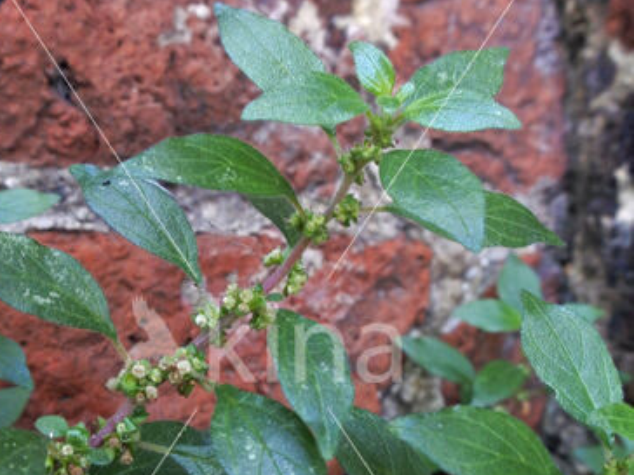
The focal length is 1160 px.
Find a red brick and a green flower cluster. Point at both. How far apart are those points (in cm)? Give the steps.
Red brick: at (161, 282), depth: about 48.4 cm
Green flower cluster: at (161, 373), depth: about 33.6 cm
Gap across the image: about 3.6 cm
Depth gap = 48.4 - 33.6 = 14.8 cm
Total distance = sqrt(gap across the image^2 + depth gap^2) = sqrt(3.6^2 + 14.8^2) = 15.2 cm
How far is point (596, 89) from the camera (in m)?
0.563
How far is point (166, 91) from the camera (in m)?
0.477
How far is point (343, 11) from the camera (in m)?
0.521
